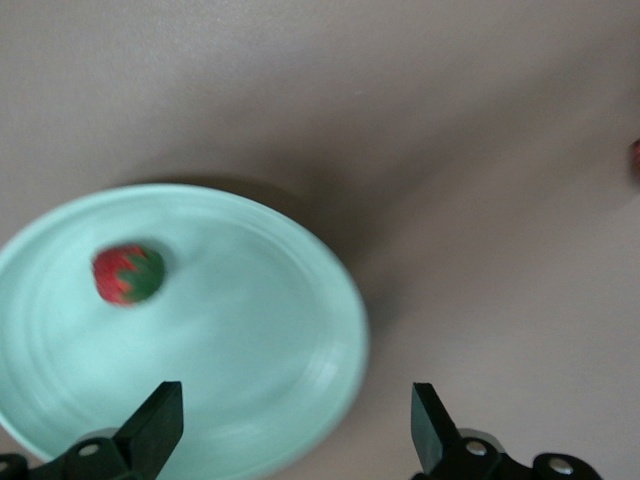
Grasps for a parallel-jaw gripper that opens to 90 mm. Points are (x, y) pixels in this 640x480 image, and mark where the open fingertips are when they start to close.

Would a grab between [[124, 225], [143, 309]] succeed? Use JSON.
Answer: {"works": true}

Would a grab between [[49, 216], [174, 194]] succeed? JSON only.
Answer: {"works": false, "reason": "misses"}

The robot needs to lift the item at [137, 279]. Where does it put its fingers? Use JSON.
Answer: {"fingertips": [[120, 226], [138, 309]]}

